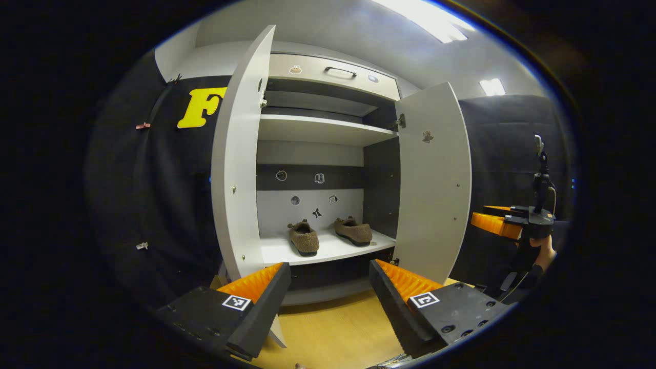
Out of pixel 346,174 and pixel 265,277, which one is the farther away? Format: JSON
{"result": "pixel 346,174"}
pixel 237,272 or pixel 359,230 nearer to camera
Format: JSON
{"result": "pixel 237,272"}
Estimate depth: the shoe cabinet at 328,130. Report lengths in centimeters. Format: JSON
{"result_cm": 53.3}
